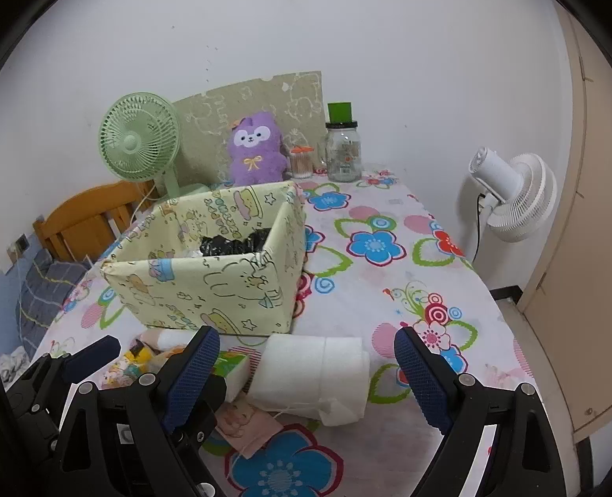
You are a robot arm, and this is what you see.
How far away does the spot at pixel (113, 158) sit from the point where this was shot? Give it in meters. 0.396 meters or so.
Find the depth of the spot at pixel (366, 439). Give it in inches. Somewhere near 5.1 inches.
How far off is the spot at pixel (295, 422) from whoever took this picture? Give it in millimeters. Looks like 147 millimeters.
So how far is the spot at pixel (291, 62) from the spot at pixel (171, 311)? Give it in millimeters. Around 618 millimeters.
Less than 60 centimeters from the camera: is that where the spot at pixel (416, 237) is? Yes
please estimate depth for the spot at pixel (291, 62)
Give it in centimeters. Depth: 48.8 centimeters.
